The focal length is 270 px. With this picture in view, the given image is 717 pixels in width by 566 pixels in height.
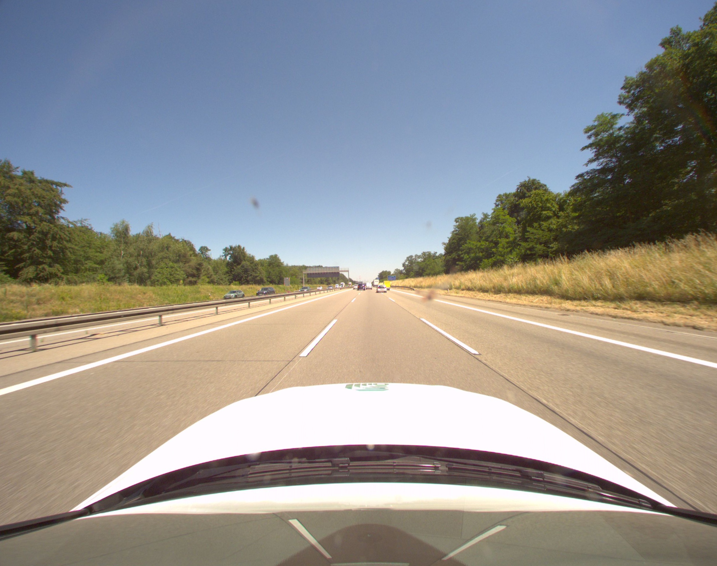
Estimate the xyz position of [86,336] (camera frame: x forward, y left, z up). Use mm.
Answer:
(8567, 8838, -1740)

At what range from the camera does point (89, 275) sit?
40.0m

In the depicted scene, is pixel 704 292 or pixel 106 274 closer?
pixel 704 292

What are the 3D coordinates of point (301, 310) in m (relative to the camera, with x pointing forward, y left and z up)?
(15.41, 3.58, -1.67)

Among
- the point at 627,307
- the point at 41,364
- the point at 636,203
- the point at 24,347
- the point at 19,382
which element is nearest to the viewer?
the point at 19,382

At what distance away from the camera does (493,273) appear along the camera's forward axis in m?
29.8

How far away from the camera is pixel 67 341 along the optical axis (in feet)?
25.4

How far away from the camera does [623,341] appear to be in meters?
6.88

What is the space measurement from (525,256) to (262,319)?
151 feet

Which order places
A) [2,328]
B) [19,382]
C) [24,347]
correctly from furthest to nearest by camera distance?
[24,347] → [2,328] → [19,382]

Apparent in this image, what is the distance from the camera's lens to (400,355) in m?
5.66

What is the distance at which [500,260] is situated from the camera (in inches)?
1826

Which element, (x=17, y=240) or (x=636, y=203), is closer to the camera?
(x=636, y=203)

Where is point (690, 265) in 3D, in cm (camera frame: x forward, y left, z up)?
(1120, -1367, 68)

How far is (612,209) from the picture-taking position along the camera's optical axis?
27.8 m

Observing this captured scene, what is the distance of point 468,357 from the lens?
5.40 meters

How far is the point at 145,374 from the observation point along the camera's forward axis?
4.66 meters

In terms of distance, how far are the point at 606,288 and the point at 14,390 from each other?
20377mm

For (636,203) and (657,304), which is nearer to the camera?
(657,304)

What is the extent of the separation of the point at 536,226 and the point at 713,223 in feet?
76.4

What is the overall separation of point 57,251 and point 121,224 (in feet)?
35.7

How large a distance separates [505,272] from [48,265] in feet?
205

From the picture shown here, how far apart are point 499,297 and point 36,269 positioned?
2396 inches
